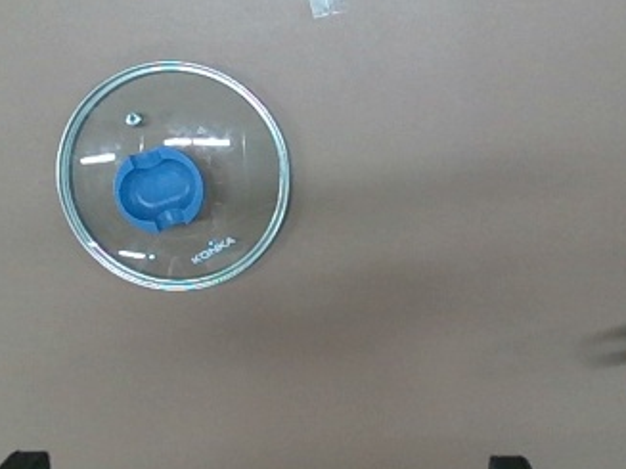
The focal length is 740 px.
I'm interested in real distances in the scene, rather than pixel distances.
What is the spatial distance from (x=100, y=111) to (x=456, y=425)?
366mm

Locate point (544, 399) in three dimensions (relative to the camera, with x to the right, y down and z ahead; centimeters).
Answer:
(18.3, 12.9, 59.1)

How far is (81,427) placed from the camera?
605 millimetres

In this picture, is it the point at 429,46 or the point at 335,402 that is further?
the point at 335,402

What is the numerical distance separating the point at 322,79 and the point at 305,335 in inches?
7.76

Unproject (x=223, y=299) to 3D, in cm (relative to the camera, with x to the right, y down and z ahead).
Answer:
(-6.9, 4.9, 57.5)

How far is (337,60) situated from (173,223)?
165 millimetres

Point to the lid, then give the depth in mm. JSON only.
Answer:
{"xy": [173, 177], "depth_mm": 518}

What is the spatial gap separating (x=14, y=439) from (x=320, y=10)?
0.416m

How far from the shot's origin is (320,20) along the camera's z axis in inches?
20.43

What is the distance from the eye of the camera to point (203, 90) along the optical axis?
1.749 ft

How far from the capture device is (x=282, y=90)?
533mm

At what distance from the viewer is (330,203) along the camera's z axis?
1.818ft

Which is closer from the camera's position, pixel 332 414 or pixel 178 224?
pixel 178 224

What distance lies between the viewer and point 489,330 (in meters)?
0.577

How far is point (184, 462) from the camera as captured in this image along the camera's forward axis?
61.0cm

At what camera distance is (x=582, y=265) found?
563 mm
